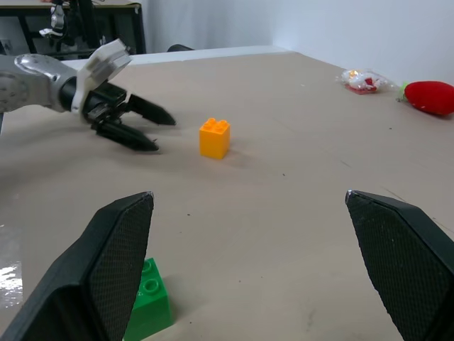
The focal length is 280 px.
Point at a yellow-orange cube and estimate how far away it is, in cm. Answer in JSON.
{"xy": [215, 133], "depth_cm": 32.8}
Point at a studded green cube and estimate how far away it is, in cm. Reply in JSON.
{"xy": [152, 314], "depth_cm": 16.7}
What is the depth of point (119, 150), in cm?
35.4
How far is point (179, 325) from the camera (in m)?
0.182
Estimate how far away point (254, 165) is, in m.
0.341
